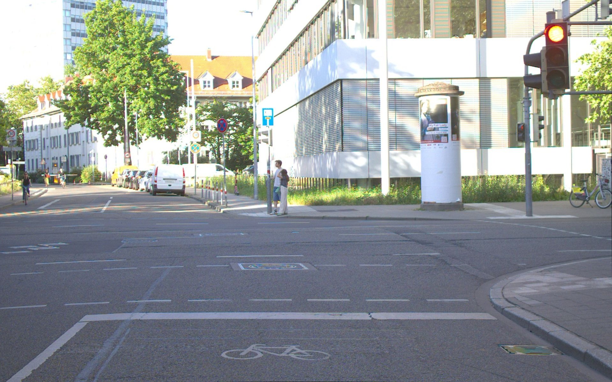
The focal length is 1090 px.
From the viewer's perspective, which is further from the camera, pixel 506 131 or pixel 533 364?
pixel 506 131

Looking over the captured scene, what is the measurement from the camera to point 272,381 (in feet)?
26.3

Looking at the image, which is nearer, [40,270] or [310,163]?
[40,270]

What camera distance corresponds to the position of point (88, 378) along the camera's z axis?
26.5 ft

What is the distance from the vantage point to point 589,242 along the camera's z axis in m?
21.3

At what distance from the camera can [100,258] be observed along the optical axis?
1887cm

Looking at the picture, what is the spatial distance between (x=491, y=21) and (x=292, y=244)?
30772mm

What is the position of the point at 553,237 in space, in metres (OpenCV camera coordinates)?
(5.16, 1.04, 22.62)

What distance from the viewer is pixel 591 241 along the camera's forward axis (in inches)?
840

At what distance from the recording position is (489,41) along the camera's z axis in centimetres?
4749

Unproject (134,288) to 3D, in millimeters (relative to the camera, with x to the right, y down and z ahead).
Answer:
(-2193, 1300, 14119)

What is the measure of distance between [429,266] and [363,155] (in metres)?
30.2

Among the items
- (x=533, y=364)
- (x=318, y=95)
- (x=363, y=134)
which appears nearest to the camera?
(x=533, y=364)

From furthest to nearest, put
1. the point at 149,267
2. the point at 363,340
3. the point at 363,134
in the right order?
the point at 363,134, the point at 149,267, the point at 363,340

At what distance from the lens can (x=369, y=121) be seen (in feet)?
155

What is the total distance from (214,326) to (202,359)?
1.87 meters

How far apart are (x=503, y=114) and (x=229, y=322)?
38234 millimetres

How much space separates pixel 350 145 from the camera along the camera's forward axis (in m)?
47.5

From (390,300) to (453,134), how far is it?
938 inches

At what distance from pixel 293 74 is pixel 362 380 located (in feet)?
212

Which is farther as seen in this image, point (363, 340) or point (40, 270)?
point (40, 270)

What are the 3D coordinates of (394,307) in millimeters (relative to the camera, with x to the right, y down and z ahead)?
(1014, 1344, 12210)

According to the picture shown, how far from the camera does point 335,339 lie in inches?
394
